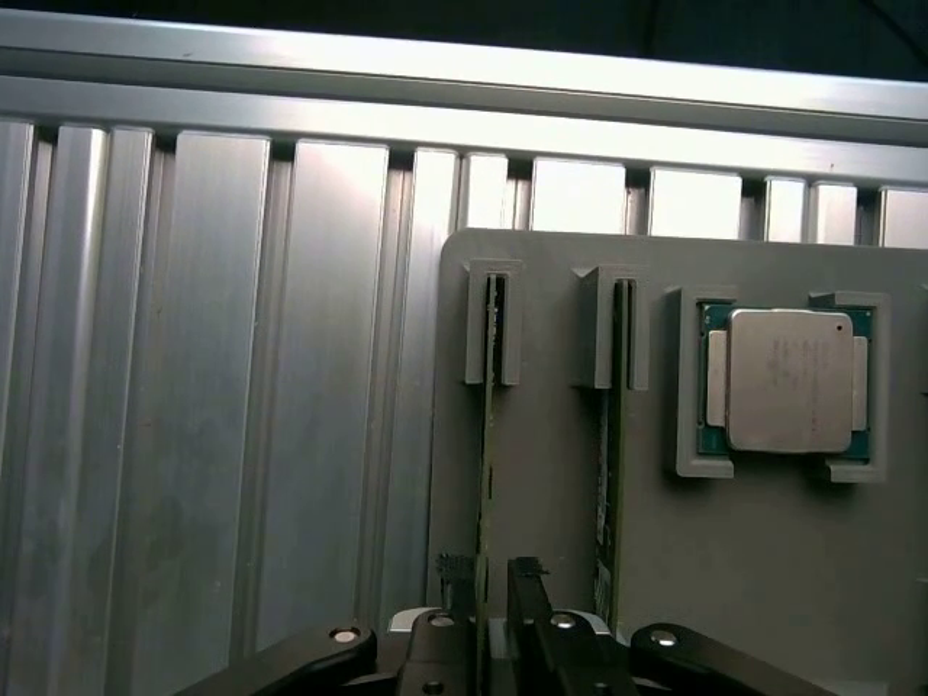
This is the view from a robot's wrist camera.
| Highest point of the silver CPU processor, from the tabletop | 2.2 cm |
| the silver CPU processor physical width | 4.4 cm |
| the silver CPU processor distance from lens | 16.9 cm |
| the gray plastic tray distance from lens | 18.1 cm |
